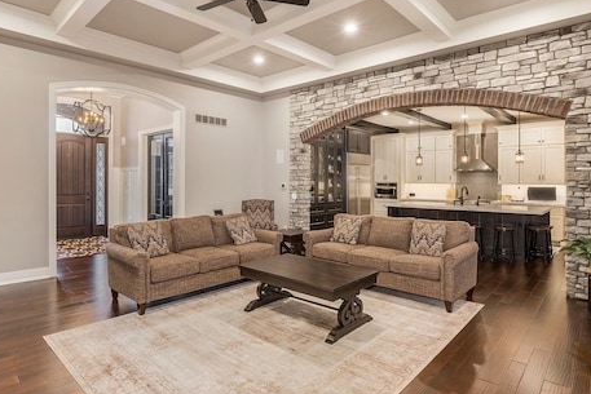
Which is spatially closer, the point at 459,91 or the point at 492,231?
the point at 459,91

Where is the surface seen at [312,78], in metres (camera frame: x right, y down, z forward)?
(0.30, -2.13, 6.72)

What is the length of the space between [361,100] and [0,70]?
5.13 metres

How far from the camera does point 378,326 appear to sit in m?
3.65

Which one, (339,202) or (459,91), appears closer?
(459,91)

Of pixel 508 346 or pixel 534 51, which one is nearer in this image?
pixel 508 346

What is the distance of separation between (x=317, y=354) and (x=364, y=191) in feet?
23.3

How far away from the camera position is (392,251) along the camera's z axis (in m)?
4.78

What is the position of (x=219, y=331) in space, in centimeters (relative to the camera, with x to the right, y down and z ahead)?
(-69, 119, 350)

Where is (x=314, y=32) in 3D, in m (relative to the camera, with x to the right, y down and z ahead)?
(0.27, -2.33, 5.30)

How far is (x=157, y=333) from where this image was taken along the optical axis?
11.3 ft

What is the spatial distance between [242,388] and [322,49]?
16.6ft

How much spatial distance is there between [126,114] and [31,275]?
487 centimetres

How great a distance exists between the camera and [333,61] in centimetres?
634

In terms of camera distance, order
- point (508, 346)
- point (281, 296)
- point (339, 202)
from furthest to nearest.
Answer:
point (339, 202)
point (281, 296)
point (508, 346)

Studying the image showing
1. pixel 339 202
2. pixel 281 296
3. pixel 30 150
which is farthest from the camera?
pixel 339 202

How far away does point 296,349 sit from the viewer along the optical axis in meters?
3.16

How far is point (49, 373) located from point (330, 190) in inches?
251

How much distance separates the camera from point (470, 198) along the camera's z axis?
9.61 meters

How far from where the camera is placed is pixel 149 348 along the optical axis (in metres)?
3.17

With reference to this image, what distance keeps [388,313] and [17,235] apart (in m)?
4.76

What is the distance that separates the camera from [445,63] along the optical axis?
5351mm

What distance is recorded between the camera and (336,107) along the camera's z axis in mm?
6732
